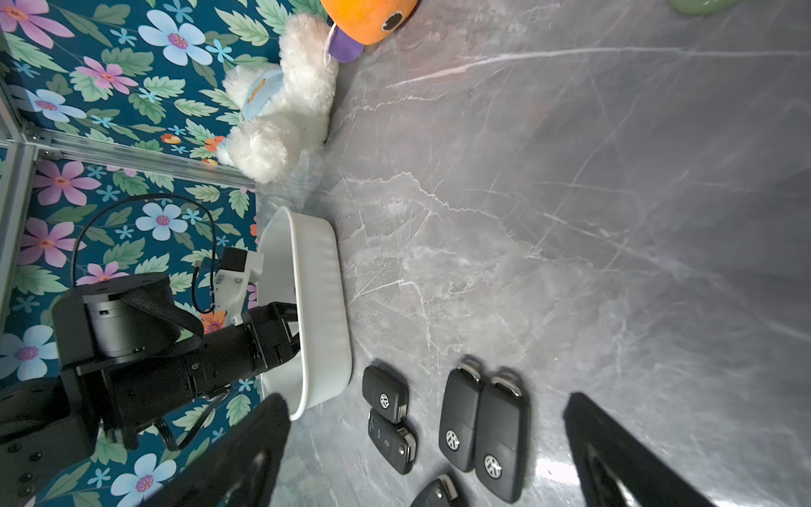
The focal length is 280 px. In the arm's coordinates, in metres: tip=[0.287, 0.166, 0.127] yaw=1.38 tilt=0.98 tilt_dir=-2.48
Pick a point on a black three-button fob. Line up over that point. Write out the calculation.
Black three-button fob: at (384, 391)
Going straight down, the gripper lands at: (563, 353)
Error right in the image ≈ -0.160 m
Error up in the image ≈ -0.058 m
Image right, in the arm's axes = (cos(yaw), sin(yaw)) = (cos(1.38), sin(1.38)) = (0.190, 0.982)
Image up, in the arm's axes = (-sin(yaw), cos(yaw)) = (-0.982, 0.190)
Move = error right * image right + error up * image up = -0.160 * (0.190, 0.982) + (-0.058) * (-0.982, 0.190) = (0.027, -0.168) m
New position = tip + move = (0.287, 0.166) + (0.027, -0.168) = (0.314, -0.002) m
Length of the move = sqrt(0.027^2 + (-0.168)^2) = 0.170 m
Already lined up (within 0.02 m)? 0.170 >= 0.02, so no
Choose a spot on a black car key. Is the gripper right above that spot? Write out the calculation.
Black car key: at (502, 421)
Going straight down, the gripper lands at: (563, 353)
Error right in the image ≈ -0.036 m
Error up in the image ≈ -0.046 m
Image right, in the arm's axes = (cos(yaw), sin(yaw)) = (cos(1.38), sin(1.38)) = (0.190, 0.982)
Image up, in the arm's axes = (-sin(yaw), cos(yaw)) = (-0.982, 0.190)
Move = error right * image right + error up * image up = -0.036 * (0.190, 0.982) + (-0.046) * (-0.982, 0.190) = (0.038, -0.044) m
New position = tip + move = (0.287, 0.166) + (0.038, -0.044) = (0.325, 0.122) m
Length of the move = sqrt(0.038^2 + (-0.044)^2) = 0.058 m
Lined up (within 0.02 m)? 0.058 >= 0.02, so no
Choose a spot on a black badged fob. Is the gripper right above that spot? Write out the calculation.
Black badged fob: at (463, 388)
Going straight down, the gripper lands at: (563, 353)
Error right in the image ≈ -0.067 m
Error up in the image ≈ -0.032 m
Image right, in the arm's axes = (cos(yaw), sin(yaw)) = (cos(1.38), sin(1.38)) = (0.190, 0.982)
Image up, in the arm's axes = (-sin(yaw), cos(yaw)) = (-0.982, 0.190)
Move = error right * image right + error up * image up = -0.067 * (0.190, 0.982) + (-0.032) * (-0.982, 0.190) = (0.019, -0.072) m
New position = tip + move = (0.287, 0.166) + (0.019, -0.072) = (0.306, 0.094) m
Length of the move = sqrt(0.019^2 + (-0.072)^2) = 0.074 m
Lined up (within 0.02 m)? 0.074 >= 0.02, so no
